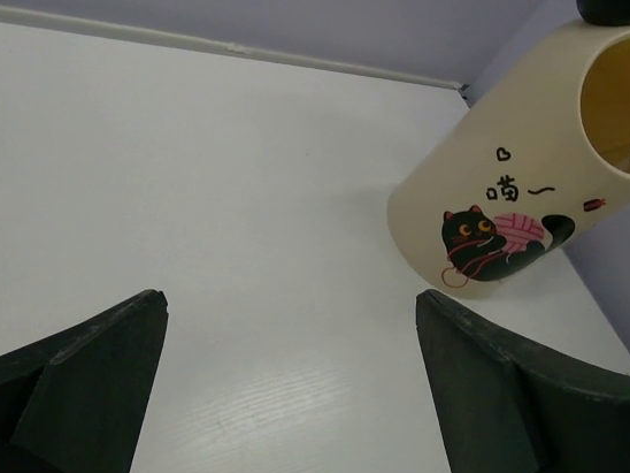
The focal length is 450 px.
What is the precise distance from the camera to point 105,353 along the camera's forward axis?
10.4 cm

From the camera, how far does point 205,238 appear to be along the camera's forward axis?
0.489m

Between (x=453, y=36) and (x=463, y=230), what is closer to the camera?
(x=463, y=230)

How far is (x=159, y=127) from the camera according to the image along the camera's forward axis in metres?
0.547

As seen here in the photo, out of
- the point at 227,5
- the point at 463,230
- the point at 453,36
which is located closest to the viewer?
the point at 463,230

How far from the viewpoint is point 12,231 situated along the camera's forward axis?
0.402 meters

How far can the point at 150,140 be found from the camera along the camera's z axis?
530 millimetres

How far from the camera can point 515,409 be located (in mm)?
78

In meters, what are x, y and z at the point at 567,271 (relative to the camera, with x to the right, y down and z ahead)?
(0.433, 0.059, 0.771)

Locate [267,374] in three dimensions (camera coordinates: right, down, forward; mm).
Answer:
(-47, 134, 434)

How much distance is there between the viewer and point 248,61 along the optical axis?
2.296ft

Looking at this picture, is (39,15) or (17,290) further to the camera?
(39,15)

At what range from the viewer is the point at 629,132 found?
19.24 inches

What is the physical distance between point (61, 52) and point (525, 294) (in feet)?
2.353

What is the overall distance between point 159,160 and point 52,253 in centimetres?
16.5

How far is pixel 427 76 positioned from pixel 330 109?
32.3 centimetres

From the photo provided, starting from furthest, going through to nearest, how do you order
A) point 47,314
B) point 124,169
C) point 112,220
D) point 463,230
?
1. point 463,230
2. point 124,169
3. point 112,220
4. point 47,314

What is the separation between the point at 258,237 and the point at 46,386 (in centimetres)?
44.1

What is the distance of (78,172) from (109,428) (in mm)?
426

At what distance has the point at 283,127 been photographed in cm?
65.0

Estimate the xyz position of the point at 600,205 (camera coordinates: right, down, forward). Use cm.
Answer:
(29.6, -3.2, 46.6)

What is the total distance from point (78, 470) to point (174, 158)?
1.562 ft
